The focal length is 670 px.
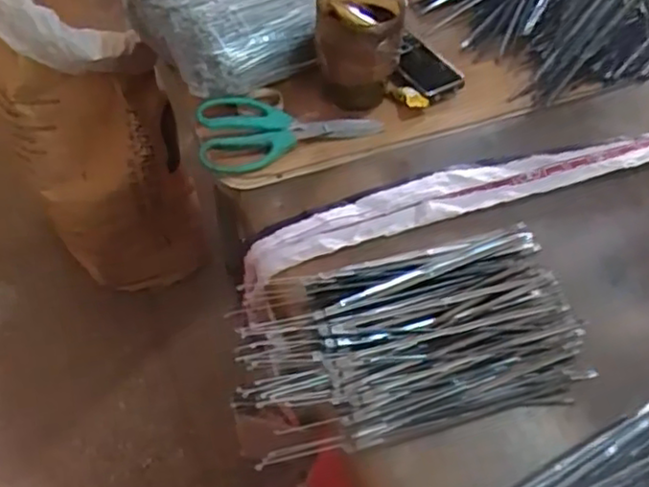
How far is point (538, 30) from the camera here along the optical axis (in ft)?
2.551

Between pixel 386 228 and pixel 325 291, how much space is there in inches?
3.78

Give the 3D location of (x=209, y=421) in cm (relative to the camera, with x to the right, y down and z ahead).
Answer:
(-19.1, 29.5, 110.5)

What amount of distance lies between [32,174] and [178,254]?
12.19 inches

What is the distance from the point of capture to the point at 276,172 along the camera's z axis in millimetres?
650

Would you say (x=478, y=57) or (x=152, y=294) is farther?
(x=152, y=294)

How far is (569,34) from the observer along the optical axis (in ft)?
2.472

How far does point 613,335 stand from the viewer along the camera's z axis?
0.519m

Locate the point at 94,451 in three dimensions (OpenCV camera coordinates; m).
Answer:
(-0.382, 0.345, 1.095)

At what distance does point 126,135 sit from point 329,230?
1.974 ft

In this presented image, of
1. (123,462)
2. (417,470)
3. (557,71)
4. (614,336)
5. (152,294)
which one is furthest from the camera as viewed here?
(152,294)

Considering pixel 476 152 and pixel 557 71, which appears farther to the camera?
pixel 557 71

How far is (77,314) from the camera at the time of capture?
4.204ft

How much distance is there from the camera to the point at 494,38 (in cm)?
79.3

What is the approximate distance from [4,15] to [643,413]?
0.908m

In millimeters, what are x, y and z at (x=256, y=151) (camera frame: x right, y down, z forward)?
(-67, -90, 658)

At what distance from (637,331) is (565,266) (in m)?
0.074

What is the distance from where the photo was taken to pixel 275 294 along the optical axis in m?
0.541

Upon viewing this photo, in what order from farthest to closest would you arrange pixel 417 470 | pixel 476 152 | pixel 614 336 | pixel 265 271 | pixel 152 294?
pixel 152 294, pixel 476 152, pixel 265 271, pixel 614 336, pixel 417 470

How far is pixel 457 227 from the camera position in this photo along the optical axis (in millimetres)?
591

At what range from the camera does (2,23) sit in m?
0.922

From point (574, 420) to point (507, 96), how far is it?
385mm

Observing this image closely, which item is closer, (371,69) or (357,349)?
(357,349)
